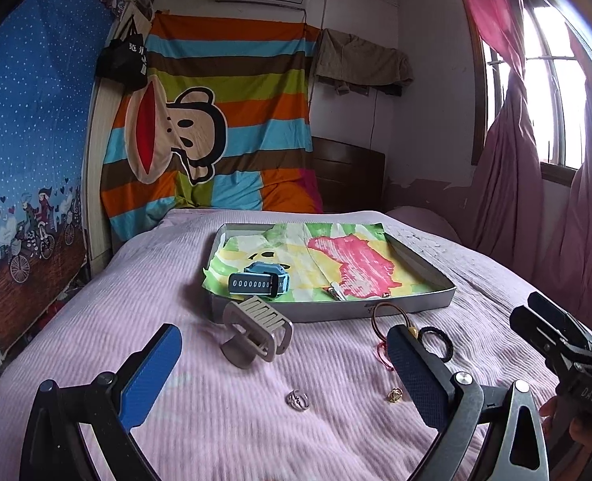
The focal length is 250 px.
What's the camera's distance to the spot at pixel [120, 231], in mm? ~1107mm
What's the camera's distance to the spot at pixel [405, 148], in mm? ~1624mm
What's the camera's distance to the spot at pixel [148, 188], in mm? ~1088mm
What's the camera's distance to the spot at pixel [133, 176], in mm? ~1065mm
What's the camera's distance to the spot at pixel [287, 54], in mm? ~1433mm
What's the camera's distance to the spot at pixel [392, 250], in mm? ~479mm
